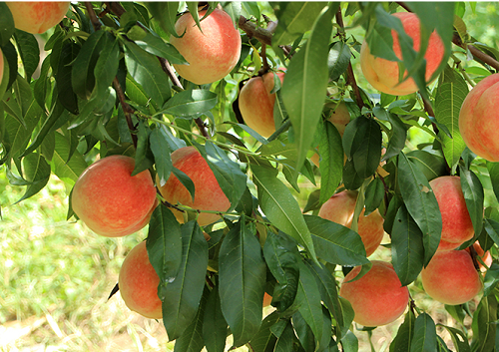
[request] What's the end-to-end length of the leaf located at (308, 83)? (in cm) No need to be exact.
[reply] Approx. 11 centimetres.
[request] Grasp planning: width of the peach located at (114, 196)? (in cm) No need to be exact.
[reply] Approx. 8 centimetres.
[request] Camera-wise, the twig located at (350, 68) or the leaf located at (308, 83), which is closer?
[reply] The leaf.
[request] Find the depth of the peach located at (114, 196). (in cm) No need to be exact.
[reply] Approx. 62 centimetres.
